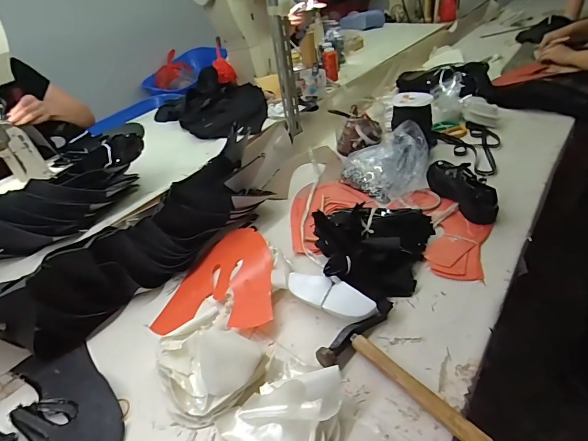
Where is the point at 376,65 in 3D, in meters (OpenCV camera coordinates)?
(0.314, -0.591, 1.394)

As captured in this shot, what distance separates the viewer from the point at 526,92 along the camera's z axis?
1118 millimetres

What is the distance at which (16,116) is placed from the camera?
38.10 inches

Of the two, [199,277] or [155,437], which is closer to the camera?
[155,437]

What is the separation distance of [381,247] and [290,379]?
30.2cm

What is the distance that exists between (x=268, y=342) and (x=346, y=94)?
3.126ft

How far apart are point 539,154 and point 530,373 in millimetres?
717

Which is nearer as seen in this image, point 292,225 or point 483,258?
point 483,258

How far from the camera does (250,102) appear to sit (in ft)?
3.823

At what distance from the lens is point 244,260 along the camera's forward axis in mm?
745

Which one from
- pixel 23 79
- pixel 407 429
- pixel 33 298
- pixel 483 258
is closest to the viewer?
pixel 407 429

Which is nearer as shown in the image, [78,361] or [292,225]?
[78,361]

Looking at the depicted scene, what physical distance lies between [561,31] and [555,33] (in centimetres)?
2.4

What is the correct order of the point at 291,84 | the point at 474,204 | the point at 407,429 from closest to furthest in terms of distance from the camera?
the point at 407,429
the point at 474,204
the point at 291,84

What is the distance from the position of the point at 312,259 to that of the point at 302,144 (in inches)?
20.65

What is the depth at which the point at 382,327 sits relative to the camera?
2.011ft

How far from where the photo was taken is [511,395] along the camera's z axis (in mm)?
1134

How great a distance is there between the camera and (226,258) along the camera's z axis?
2.515ft

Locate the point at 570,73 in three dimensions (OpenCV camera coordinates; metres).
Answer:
(0.874, -0.464, 1.158)

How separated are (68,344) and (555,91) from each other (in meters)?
1.370

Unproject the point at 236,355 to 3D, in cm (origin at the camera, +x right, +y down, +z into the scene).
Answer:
(-8.4, 19.8, 53.6)

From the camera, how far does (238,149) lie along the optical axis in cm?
87.0

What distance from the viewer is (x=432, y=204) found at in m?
0.822
